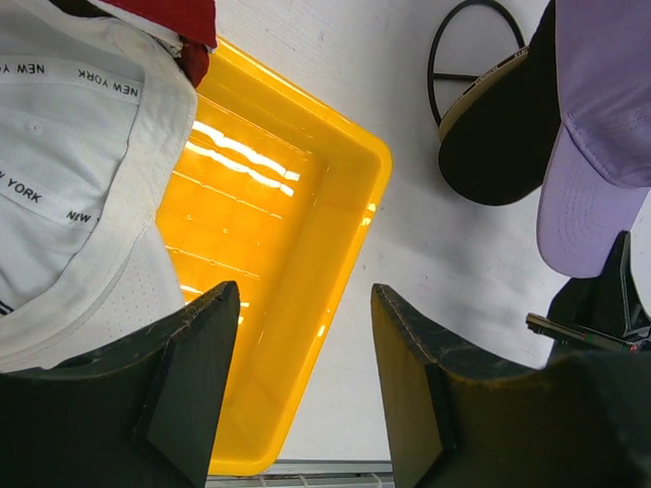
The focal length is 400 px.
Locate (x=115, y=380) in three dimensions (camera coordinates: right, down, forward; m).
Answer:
(-0.032, 0.021, 0.063)

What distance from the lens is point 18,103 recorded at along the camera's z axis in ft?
0.686

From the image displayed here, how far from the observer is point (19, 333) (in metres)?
0.200

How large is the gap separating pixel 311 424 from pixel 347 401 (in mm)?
41

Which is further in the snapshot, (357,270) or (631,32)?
(357,270)

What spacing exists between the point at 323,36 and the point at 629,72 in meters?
0.200

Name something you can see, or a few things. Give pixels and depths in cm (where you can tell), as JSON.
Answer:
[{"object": "black wire stand", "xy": [456, 77]}, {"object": "white cap", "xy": [71, 173], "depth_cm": 22.4}, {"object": "tray", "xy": [305, 254], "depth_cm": 31.3}, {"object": "dark red cap", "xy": [173, 20], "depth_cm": 14.1}]

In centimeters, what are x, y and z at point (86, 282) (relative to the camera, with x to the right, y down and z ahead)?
(-13.3, 2.0, 22.8)

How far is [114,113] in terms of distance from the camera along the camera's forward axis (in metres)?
0.233

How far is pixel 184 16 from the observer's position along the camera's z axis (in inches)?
5.58

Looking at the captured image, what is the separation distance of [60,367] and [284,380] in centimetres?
22.5

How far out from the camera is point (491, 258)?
1.502ft

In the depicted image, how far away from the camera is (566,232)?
0.913 ft

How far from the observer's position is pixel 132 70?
22.9 centimetres

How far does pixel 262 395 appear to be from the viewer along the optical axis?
295mm

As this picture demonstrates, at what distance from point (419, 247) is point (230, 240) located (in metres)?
0.193

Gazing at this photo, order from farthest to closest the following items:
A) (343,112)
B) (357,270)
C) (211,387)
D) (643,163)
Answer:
(357,270) > (343,112) > (643,163) > (211,387)
